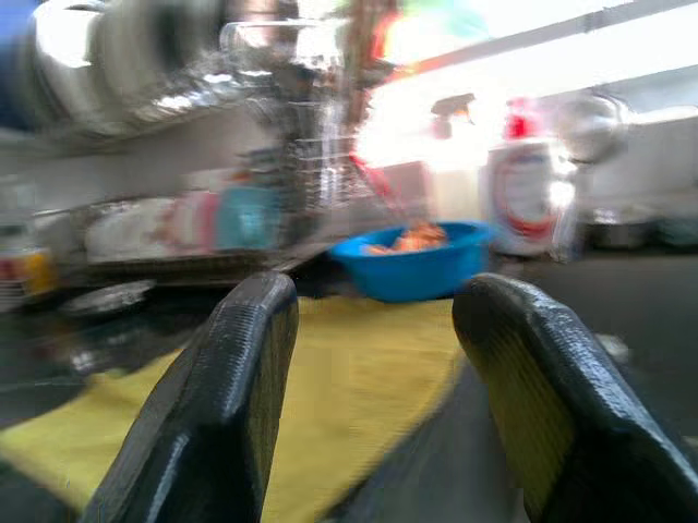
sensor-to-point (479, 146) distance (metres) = 0.528
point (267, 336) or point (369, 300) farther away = point (369, 300)
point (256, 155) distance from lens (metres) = 0.518
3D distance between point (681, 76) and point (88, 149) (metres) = 0.890
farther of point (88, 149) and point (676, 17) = point (88, 149)
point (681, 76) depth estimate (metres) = 0.487
